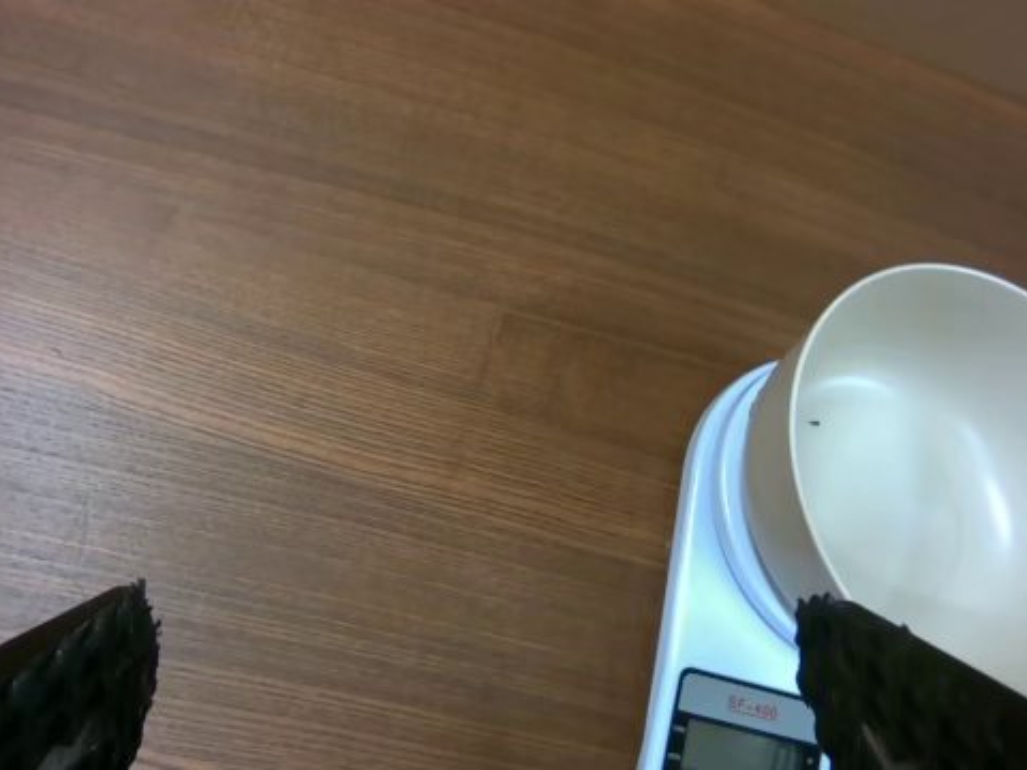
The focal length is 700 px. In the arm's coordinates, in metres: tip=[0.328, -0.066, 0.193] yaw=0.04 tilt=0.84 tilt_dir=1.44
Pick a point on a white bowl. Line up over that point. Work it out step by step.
White bowl: at (959, 473)
Spot straight below the gripper: (396, 646)
Offset right in the picture: about 0.248 m
Offset up in the picture: about 0.075 m
Picture right, in the arm's axes = (cos(yaw), sin(yaw)) = (cos(0.04), sin(0.04)) = (0.999, 0.040)
Picture up, in the arm's axes = (-sin(yaw), cos(yaw)) = (-0.040, 0.999)
Move = offset right * picture right + offset up * picture up = 0.248 * (0.999, 0.040) + 0.075 * (-0.040, 0.999) = (0.245, 0.085) m
Target = tip + move = (0.328, -0.066) + (0.245, 0.085) = (0.573, 0.019) m
Distance to move = sqrt(0.245^2 + 0.085^2) = 0.259 m
Lined up before moving (within 0.02 m)? 0.259 >= 0.02, so no
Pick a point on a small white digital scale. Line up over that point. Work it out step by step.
Small white digital scale: at (732, 719)
Spot straight below the gripper: (396, 646)
Offset right in the picture: about 0.136 m
Offset up in the picture: about -0.026 m
Picture right, in the arm's axes = (cos(yaw), sin(yaw)) = (cos(0.04), sin(0.04)) = (0.999, 0.040)
Picture up, in the arm's axes = (-sin(yaw), cos(yaw)) = (-0.040, 0.999)
Move = offset right * picture right + offset up * picture up = 0.136 * (0.999, 0.040) + (-0.026) * (-0.040, 0.999) = (0.137, -0.021) m
Target = tip + move = (0.328, -0.066) + (0.137, -0.021) = (0.465, -0.087) m
Distance to move = sqrt(0.137^2 + (-0.021)^2) = 0.139 m
Lined up before moving (within 0.02 m)? 0.139 >= 0.02, so no
